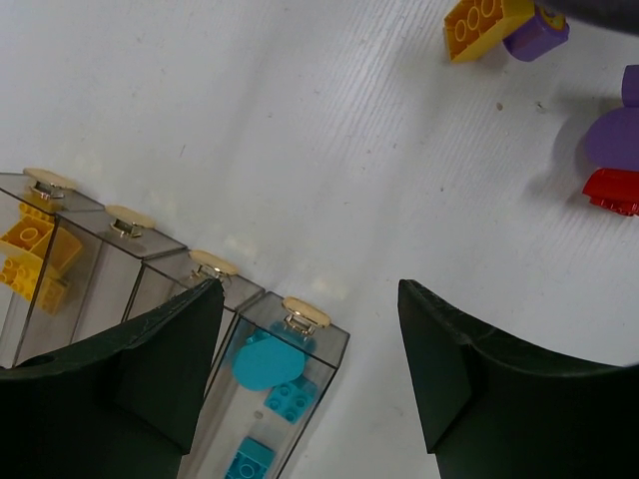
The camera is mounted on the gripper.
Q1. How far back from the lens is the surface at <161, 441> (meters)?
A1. Roughly 0.096 m.

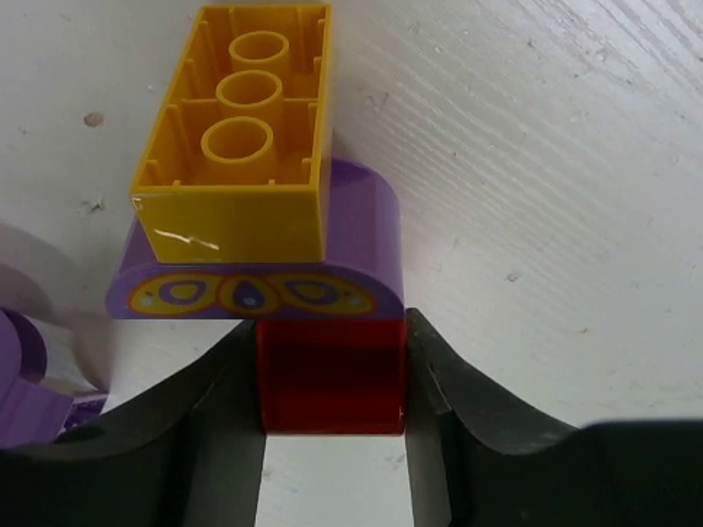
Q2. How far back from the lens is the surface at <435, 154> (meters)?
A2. Roughly 0.157 m.

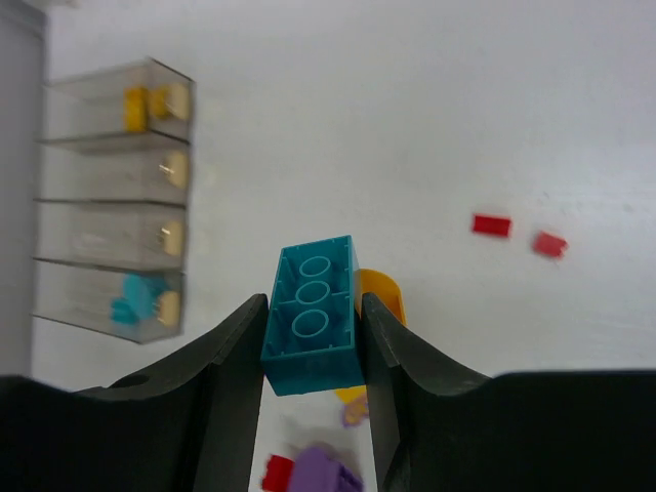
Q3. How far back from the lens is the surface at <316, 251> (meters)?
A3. Roughly 0.176 m.

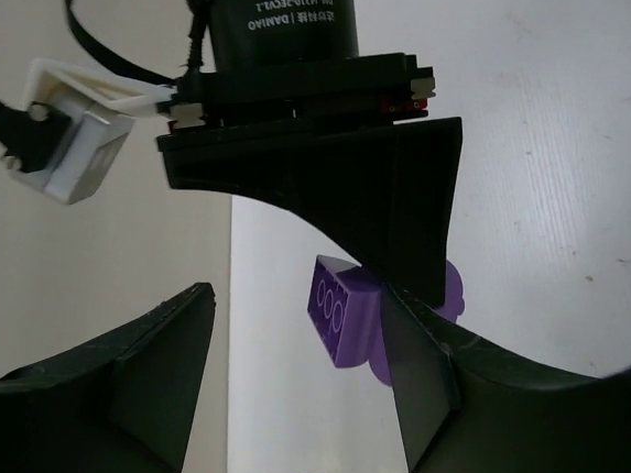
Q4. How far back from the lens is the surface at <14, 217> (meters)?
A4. Roughly 0.475 m.

